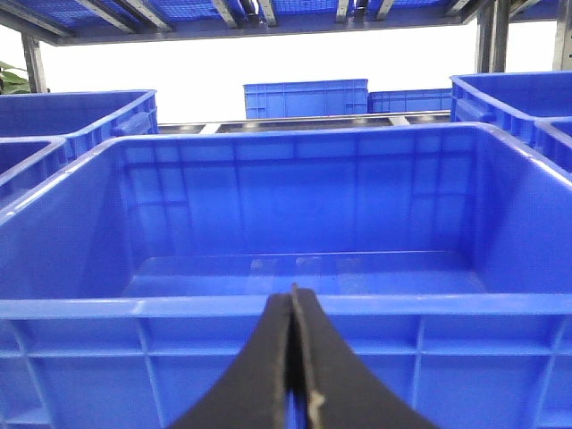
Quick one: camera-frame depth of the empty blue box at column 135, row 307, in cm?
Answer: ~21.3 centimeters
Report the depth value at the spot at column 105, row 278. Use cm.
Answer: ~45.8 centimeters
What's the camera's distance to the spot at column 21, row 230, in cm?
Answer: ~33.0 centimeters
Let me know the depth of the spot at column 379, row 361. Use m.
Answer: ~0.222 meters
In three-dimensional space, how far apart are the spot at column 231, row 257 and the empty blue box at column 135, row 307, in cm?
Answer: ~33.3 centimeters
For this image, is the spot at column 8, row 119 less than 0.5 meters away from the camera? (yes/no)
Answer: no
